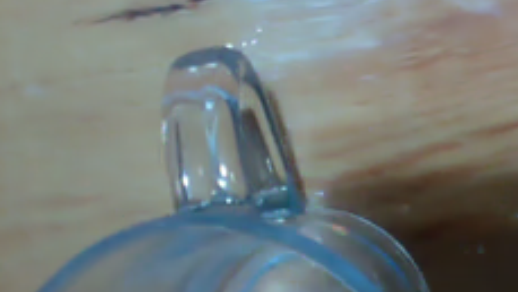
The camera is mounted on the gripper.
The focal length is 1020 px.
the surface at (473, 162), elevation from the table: 0.0cm
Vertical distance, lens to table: 33.7cm
